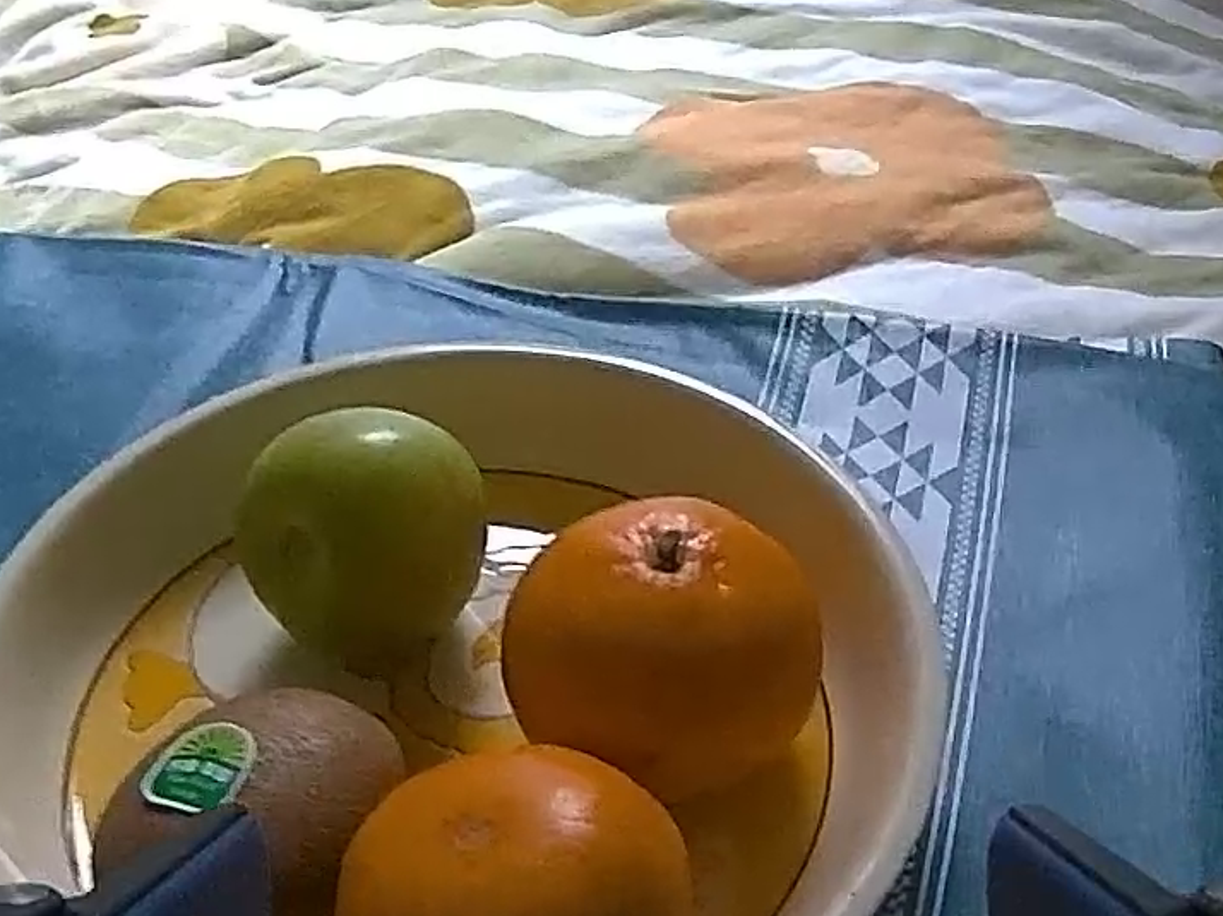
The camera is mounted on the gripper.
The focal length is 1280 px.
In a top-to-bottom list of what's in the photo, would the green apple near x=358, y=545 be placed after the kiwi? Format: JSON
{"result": "no"}
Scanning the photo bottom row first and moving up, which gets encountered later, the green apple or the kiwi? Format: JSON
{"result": "the green apple"}
